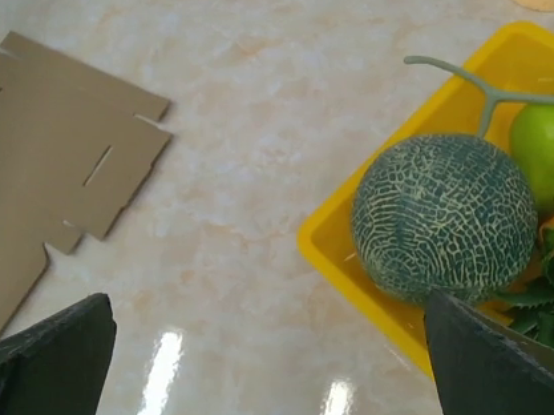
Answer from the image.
[request] Scanning the photo from its right edge to its left, does the centre come before or after the netted green melon?
[reply] after
[request] What sign is the netted green melon's horizontal offset from centre if rightward counts as positive, positive or negative?
[reply] positive
